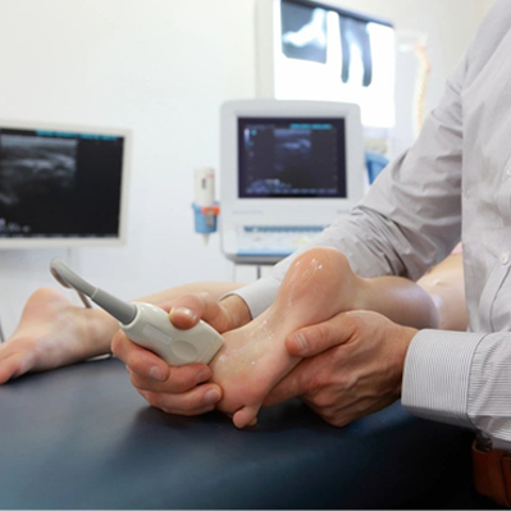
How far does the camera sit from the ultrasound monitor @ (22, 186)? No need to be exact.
Approximately 2.2m.

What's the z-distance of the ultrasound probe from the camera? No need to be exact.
1.1m from the camera.

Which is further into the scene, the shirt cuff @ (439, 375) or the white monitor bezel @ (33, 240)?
I think the white monitor bezel.

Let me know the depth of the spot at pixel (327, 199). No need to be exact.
That's 2.2m.

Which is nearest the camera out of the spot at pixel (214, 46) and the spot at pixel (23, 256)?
Closer: the spot at pixel (23, 256)

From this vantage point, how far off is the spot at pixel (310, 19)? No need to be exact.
It's roughly 2.6m from the lens.

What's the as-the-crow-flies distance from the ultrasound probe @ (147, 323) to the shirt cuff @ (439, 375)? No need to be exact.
About 0.3m.

